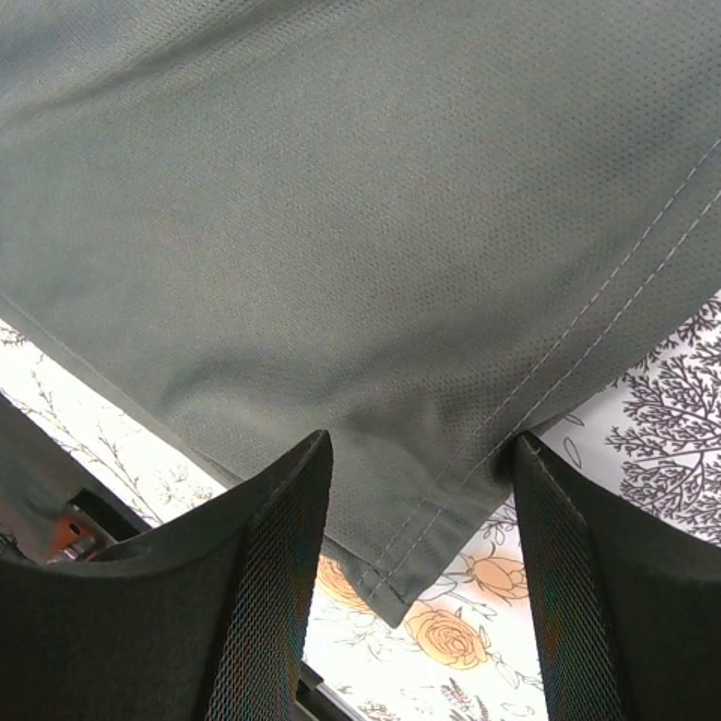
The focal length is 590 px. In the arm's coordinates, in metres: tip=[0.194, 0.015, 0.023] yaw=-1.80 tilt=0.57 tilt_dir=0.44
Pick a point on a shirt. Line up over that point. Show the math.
Shirt: pixel (395, 194)
Where the gripper would land: (435, 422)
Offset right in the image ~ -0.011 m
Offset up in the image ~ 0.059 m
Image right, in the arm's axes = (cos(yaw), sin(yaw)) = (cos(-1.80), sin(-1.80)) = (-0.227, -0.974)
Image up, in the arm's axes = (-sin(yaw), cos(yaw)) = (0.974, -0.227)
Move = offset right * image right + offset up * image up = -0.011 * (-0.227, -0.974) + 0.059 * (0.974, -0.227) = (0.060, -0.003) m
Target = tip + move = (0.194, 0.015) + (0.060, -0.003) = (0.254, 0.012) m
Distance to move = sqrt(0.060**2 + (-0.003)**2) = 0.060 m
Already lined up (within 0.02 m)? 0.060 >= 0.02, so no
